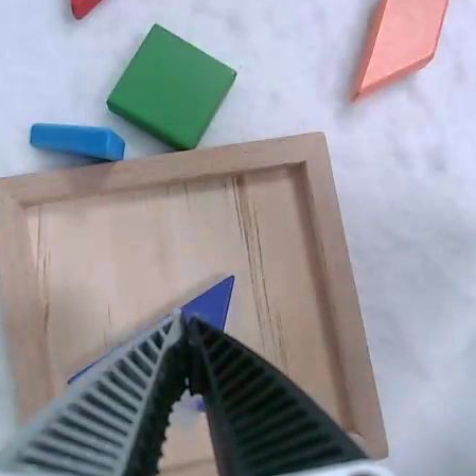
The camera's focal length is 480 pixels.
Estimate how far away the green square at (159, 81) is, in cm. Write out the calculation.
True span ≈ 3.5 cm
Edges: (129, 64), (214, 114)
Span in the image = √((214 − 129)² + (114 − 64)²) = 99 px
Distance = focal length × true span ÷ span in the image = 480 × 3.5 ÷ 99 = 17.0 cm
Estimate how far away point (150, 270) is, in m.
0.174
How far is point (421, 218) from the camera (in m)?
0.186
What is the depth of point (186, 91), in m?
0.175
